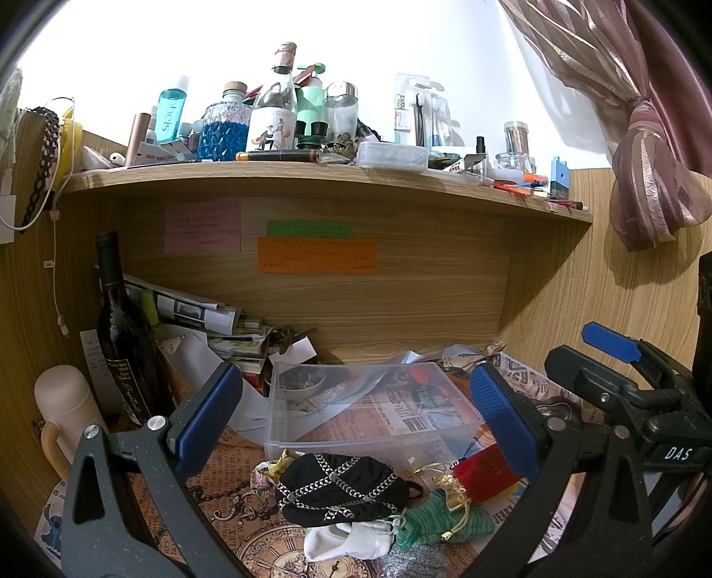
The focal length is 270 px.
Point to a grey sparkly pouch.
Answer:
(414, 563)

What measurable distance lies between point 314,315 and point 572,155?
1.981ft

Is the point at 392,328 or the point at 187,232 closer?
the point at 187,232

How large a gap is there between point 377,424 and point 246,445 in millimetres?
191

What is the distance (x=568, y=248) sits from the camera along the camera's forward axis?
377 mm

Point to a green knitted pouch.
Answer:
(441, 520)

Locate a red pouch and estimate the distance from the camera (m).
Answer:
(479,471), 0.210 m

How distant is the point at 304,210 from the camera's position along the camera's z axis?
434mm

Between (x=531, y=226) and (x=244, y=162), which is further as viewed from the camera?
(x=531, y=226)

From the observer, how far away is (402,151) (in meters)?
0.218

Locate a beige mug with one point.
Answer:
[62,409]

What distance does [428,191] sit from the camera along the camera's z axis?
257mm

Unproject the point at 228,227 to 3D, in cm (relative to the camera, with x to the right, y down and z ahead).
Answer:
(-21.2, -9.9, 41.1)

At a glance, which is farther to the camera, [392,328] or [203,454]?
[392,328]

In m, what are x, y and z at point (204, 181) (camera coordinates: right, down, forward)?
(-0.148, -0.104, 0.223)

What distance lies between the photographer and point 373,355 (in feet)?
1.727

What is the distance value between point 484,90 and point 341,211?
448 millimetres

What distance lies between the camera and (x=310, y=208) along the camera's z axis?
43.5cm

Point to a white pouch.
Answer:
(352, 540)

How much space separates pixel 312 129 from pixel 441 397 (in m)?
0.420

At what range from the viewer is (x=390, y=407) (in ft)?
1.345

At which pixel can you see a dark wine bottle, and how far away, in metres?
(127, 343), 0.209 metres

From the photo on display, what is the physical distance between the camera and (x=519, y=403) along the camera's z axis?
0.246 ft
